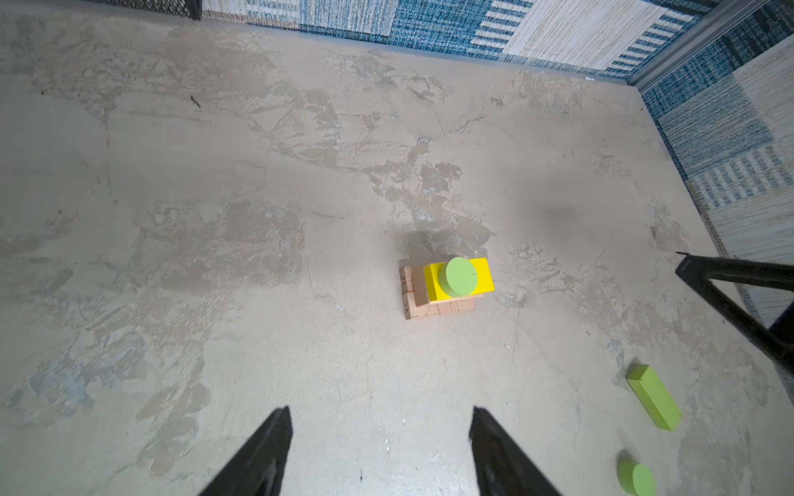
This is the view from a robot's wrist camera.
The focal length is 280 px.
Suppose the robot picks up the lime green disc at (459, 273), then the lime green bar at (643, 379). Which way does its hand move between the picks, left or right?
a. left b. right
b.
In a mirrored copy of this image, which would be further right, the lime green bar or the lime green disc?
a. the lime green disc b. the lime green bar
a.
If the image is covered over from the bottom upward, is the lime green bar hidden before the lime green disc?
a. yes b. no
a.
